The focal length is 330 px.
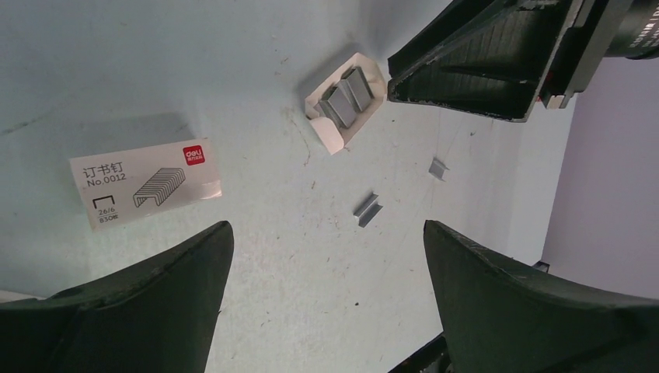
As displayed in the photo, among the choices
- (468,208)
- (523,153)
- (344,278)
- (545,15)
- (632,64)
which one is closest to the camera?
(545,15)

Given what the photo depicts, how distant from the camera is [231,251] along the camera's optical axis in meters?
0.149

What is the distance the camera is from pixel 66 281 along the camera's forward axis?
0.147 metres

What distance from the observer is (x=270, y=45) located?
0.186 meters

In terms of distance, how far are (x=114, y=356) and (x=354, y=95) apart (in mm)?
200

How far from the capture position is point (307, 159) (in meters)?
0.220

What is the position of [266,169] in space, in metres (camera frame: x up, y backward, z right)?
(0.011, -0.202, -0.039)

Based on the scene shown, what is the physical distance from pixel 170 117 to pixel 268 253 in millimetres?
102

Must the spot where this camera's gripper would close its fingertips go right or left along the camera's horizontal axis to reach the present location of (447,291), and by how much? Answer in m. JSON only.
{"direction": "right", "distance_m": 0.043}

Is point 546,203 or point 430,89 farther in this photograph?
point 546,203

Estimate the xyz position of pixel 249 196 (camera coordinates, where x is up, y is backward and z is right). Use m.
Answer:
(-0.006, -0.198, -0.048)

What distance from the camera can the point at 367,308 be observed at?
30.3 centimetres

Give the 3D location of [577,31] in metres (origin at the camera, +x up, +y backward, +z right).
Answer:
(0.078, -0.165, 0.123)

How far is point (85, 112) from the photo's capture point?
0.452 ft

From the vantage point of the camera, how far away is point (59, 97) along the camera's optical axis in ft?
0.431

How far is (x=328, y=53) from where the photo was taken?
212mm

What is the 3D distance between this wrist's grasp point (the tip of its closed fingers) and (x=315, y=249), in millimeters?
99

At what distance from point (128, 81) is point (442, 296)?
0.159m

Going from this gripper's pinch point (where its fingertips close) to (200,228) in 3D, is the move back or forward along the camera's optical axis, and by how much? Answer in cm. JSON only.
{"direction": "forward", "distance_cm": 3.3}

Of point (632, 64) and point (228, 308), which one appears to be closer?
point (228, 308)

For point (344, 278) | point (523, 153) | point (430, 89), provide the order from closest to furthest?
point (430, 89) < point (344, 278) < point (523, 153)

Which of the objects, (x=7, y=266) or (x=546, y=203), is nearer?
(x=7, y=266)

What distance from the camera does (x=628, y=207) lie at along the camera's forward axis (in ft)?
1.920

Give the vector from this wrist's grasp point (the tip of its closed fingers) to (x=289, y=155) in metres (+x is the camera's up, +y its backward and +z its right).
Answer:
(0.038, -0.060, -0.025)

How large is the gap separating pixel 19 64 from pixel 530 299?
0.179 metres

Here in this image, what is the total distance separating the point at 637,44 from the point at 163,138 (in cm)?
24.2

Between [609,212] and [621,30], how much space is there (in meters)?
0.589
